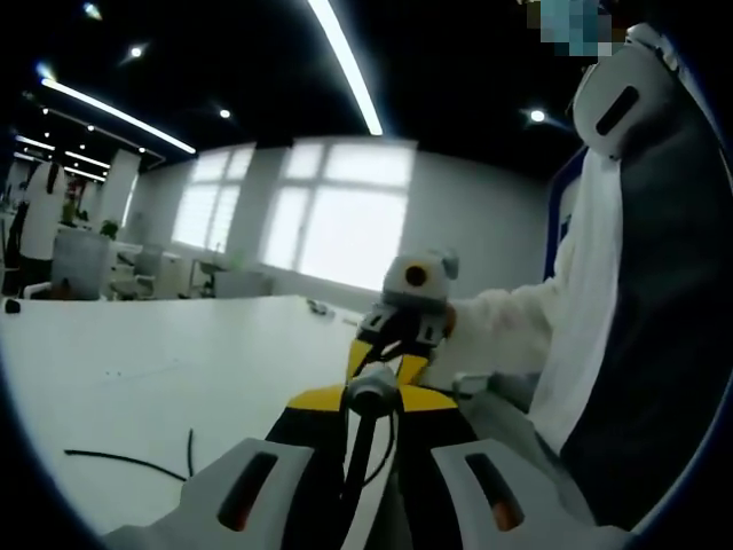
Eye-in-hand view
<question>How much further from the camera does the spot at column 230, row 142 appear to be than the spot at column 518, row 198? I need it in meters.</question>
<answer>0.85 m.</answer>
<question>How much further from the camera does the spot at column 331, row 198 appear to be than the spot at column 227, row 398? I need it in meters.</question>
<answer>2.24 m.</answer>
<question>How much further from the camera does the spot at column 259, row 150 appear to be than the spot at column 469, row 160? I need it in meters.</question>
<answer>0.61 m.</answer>
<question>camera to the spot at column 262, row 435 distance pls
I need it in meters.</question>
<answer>0.36 m.</answer>
